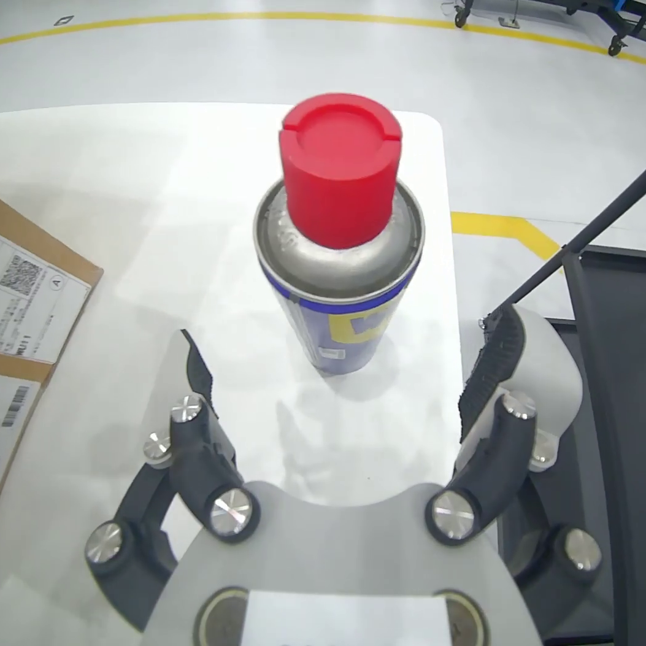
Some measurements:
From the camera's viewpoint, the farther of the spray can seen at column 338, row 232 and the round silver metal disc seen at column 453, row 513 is the spray can.
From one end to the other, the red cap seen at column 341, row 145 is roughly 38 millimetres.
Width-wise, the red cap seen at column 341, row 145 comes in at 26 millimetres.
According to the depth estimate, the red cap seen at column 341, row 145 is 67 millimetres from the camera.
